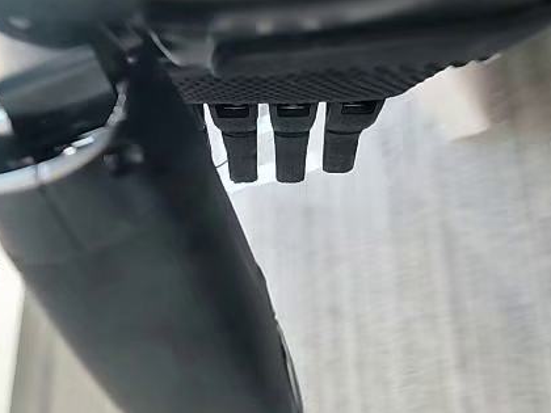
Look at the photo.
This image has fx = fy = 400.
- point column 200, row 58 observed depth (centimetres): 6.0
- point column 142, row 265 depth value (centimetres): 5.4
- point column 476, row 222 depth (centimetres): 64.4
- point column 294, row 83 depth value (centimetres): 8.6
